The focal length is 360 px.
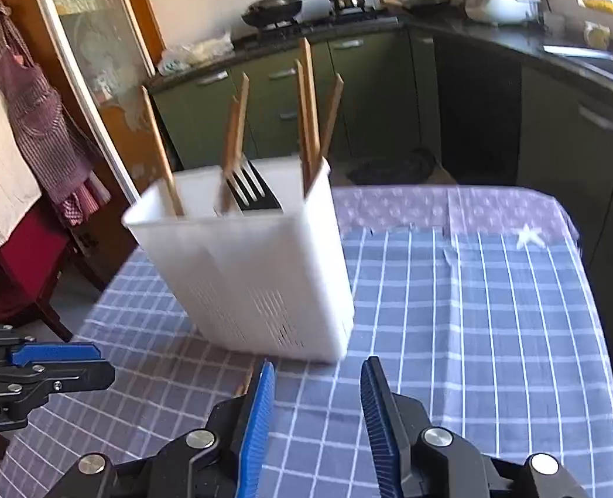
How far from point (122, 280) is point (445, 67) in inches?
54.09

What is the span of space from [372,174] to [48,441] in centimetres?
181.9

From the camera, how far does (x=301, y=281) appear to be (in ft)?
0.72

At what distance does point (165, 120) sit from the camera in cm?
164.6

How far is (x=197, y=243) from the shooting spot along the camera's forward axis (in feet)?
0.73

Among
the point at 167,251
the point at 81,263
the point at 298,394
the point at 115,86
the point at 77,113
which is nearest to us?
the point at 167,251

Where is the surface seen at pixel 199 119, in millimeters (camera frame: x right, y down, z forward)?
(-531, -653, 1670)

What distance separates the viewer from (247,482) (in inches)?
2.52

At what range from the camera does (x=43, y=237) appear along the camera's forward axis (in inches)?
46.37

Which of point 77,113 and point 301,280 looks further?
point 77,113

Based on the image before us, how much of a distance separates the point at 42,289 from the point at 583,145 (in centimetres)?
177.3

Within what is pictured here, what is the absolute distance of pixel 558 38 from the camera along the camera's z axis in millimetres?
901

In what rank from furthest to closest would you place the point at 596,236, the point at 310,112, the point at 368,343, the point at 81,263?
the point at 81,263
the point at 596,236
the point at 368,343
the point at 310,112

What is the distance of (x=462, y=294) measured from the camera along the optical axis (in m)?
0.31

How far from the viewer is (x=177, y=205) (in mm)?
277

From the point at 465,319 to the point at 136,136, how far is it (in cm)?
151.0

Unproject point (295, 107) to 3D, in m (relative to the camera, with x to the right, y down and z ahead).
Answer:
(-0.056, -0.701, 1.696)

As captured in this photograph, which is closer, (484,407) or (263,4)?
(484,407)

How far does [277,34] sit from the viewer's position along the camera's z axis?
1635 mm

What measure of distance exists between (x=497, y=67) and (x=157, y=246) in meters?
1.10

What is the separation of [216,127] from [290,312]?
1665 millimetres

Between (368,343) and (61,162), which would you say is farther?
(61,162)

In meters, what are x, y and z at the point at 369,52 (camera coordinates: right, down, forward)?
(0.295, -0.949, 1.535)
